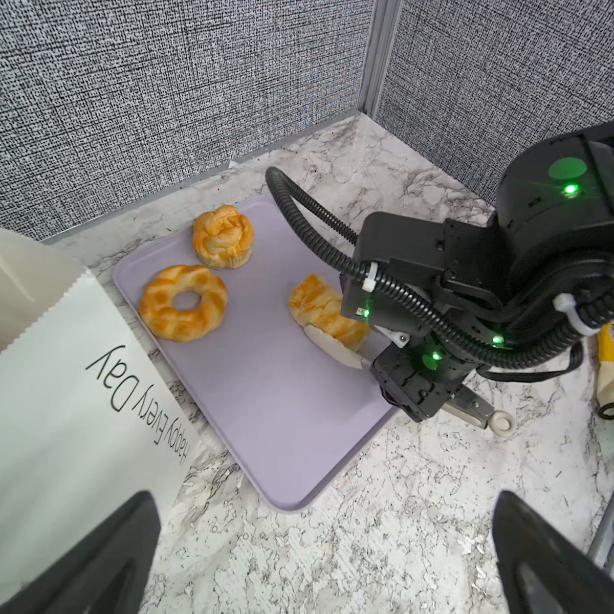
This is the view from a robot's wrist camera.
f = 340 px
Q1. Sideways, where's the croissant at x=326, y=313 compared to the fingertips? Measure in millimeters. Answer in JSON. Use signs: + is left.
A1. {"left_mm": -11}

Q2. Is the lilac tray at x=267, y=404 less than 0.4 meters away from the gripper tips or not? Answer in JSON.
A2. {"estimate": true}

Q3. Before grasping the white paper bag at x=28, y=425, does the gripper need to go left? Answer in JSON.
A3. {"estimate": true}

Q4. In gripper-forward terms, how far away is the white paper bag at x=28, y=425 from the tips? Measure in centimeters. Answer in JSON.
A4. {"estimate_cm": 4.6}

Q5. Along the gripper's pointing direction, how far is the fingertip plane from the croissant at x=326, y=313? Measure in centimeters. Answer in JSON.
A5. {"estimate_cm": 31.8}

